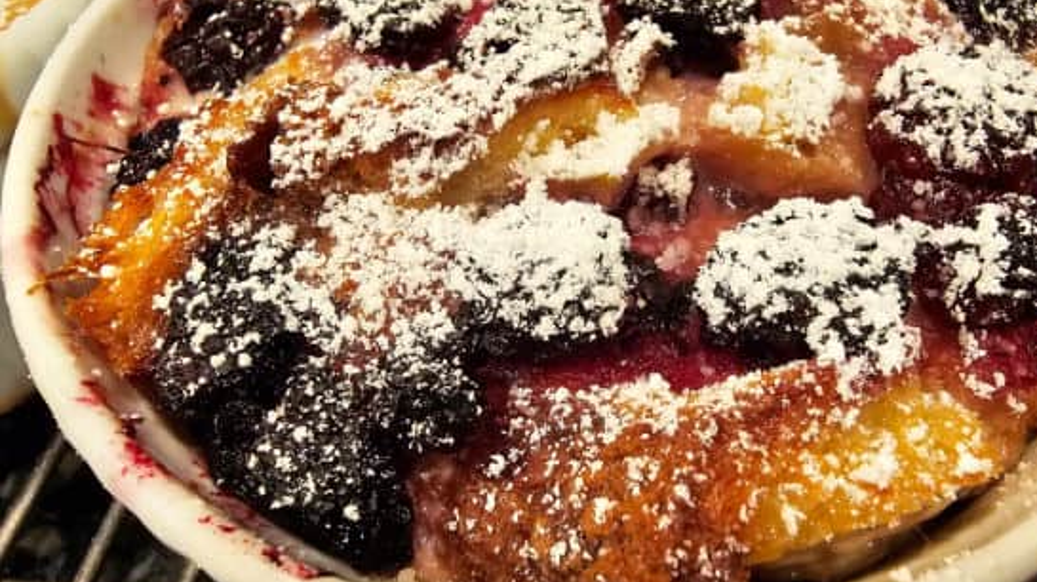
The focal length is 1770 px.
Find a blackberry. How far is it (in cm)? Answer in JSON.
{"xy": [809, 284], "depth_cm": 19.0}
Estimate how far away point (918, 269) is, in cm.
19.6
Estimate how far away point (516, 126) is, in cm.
20.3
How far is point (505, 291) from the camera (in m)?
0.193
